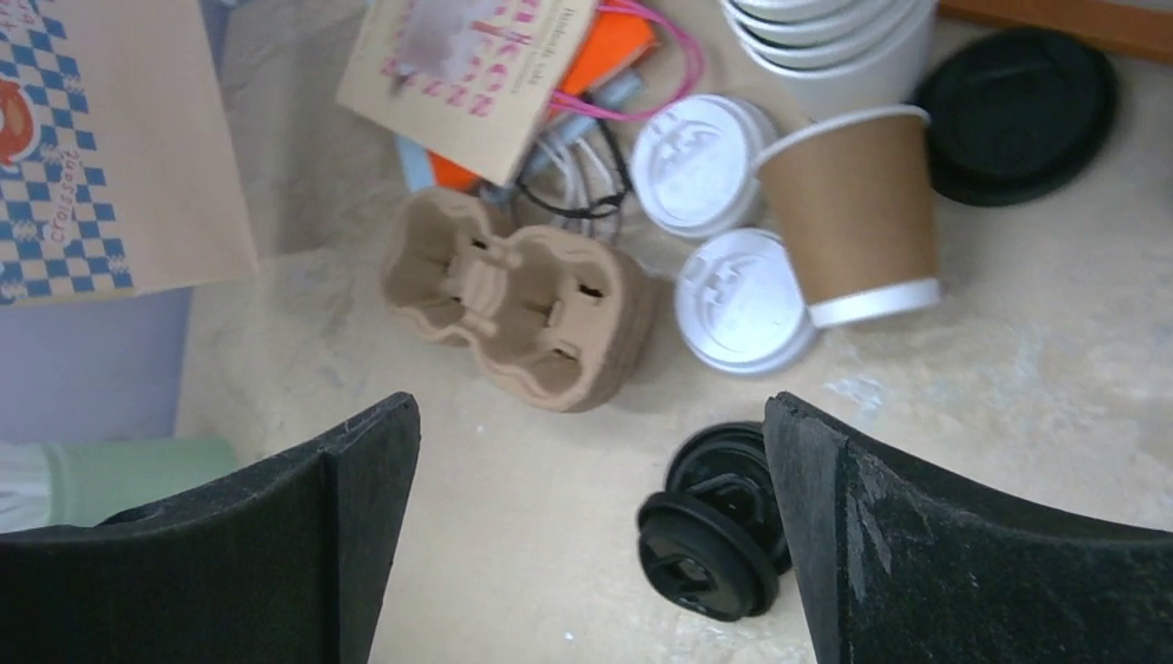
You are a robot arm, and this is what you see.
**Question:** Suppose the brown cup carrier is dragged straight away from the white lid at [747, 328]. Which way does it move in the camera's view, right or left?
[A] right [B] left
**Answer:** B

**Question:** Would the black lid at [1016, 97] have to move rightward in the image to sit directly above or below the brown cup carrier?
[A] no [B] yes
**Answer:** A

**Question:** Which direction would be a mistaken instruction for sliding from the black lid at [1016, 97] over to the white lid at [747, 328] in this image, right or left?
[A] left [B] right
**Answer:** B

